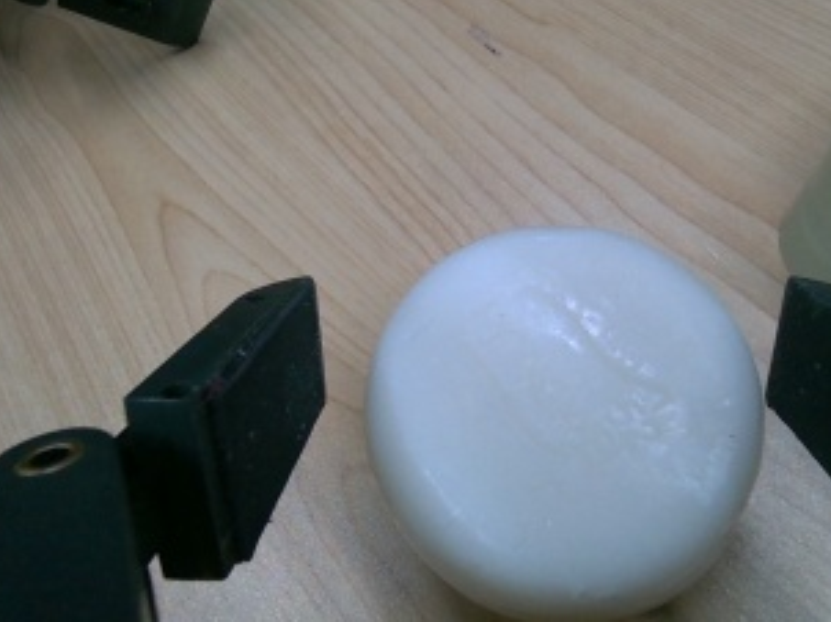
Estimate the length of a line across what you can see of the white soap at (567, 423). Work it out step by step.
True size ~ 5.9 cm
Edges: (370, 423), (760, 423)
Size in pixels = 760 - 370 = 390 px
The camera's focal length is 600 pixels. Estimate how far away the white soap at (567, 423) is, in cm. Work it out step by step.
Depth = focal length * true size / size in pixels = 600 * 5.9 / 390 = 9.1 cm
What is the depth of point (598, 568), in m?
0.081
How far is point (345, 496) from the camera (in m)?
0.121
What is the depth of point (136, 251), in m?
0.157
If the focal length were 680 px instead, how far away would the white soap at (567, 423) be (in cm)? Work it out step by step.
Depth = focal length * true size / size in pixels = 680 * 5.9 / 390 = 10.3 cm
